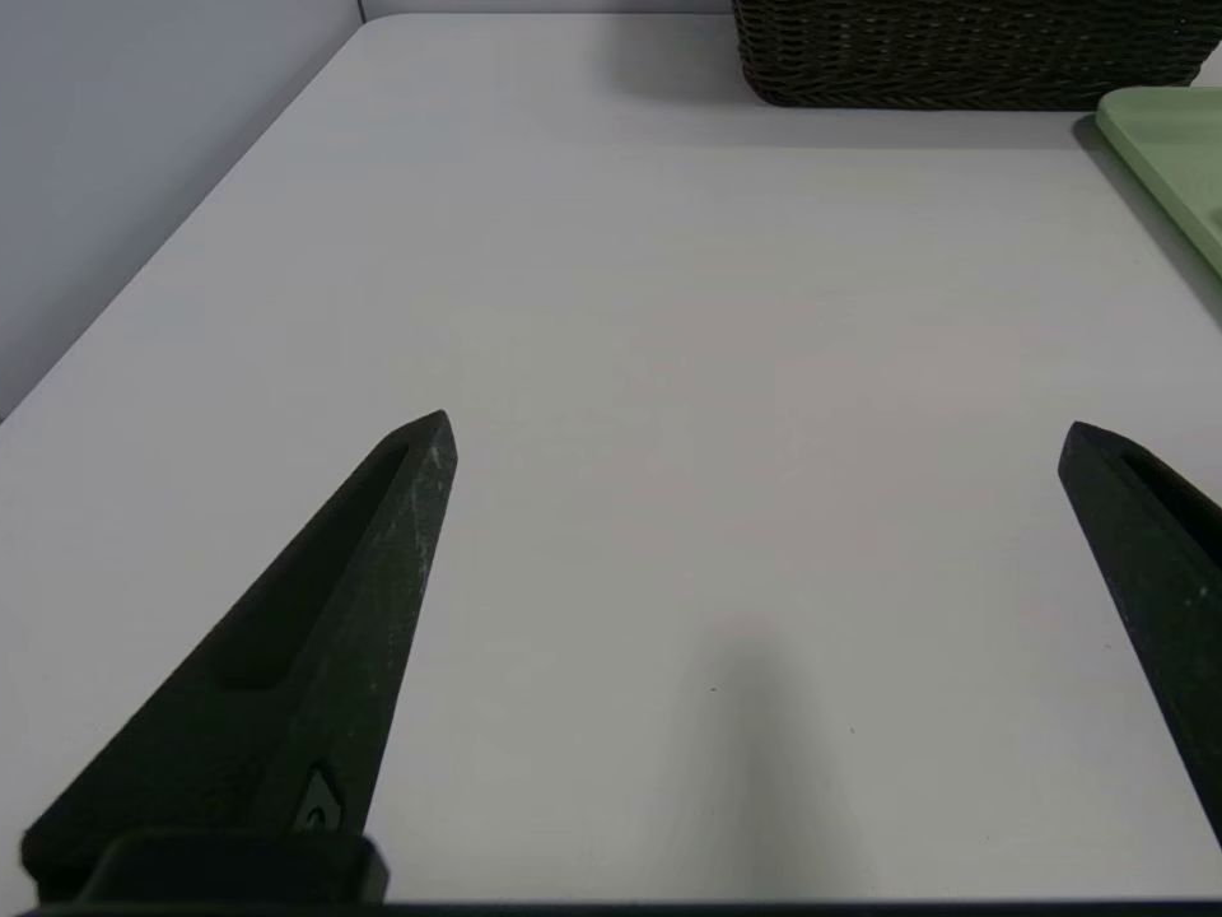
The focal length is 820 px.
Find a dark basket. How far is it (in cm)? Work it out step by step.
Pixel: (838, 52)
Edges: (742, 55), (1207, 55)
Size in the image = 1207 - 742 = 465 px
Real size ≈ 23.6 cm
Depth = focal length * real size / size in the image = 820 * 23.6 / 465 = 41.6 cm
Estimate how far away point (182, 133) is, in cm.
37.5
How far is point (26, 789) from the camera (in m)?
0.176
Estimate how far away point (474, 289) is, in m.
0.317
